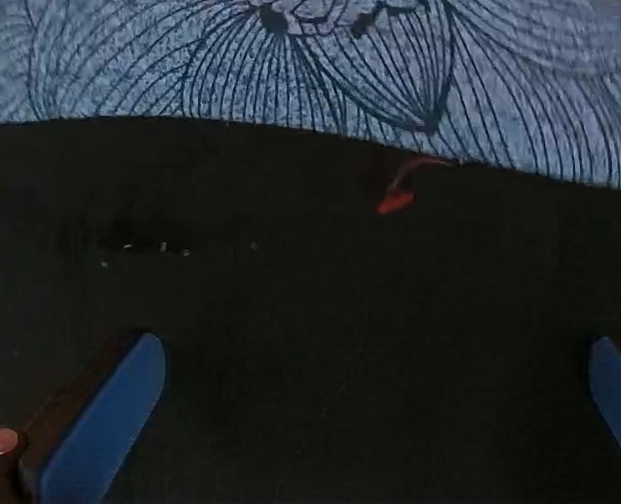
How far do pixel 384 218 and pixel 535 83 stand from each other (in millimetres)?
61

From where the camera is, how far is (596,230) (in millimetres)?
132

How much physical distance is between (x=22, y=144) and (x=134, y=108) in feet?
0.18

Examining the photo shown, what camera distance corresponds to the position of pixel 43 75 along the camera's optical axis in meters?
0.17

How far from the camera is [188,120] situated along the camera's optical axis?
0.519ft

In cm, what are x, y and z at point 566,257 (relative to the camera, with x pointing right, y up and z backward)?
(7.1, -0.3, -13.2)

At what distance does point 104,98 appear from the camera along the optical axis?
0.537 feet

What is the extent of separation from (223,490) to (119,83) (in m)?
0.14

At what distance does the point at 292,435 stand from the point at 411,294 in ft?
0.18

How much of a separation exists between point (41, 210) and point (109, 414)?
9.5cm

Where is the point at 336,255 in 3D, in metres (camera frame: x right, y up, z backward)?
(0.007, -0.001, -0.145)

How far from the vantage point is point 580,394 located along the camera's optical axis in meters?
0.13

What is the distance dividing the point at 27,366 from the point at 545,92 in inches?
7.77

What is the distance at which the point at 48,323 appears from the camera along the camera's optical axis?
164 millimetres

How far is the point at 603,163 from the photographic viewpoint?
5.23 inches

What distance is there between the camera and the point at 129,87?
0.529 ft

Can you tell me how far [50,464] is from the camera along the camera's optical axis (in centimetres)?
8.0

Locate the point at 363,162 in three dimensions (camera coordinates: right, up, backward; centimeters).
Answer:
(1.5, 2.6, -14.6)
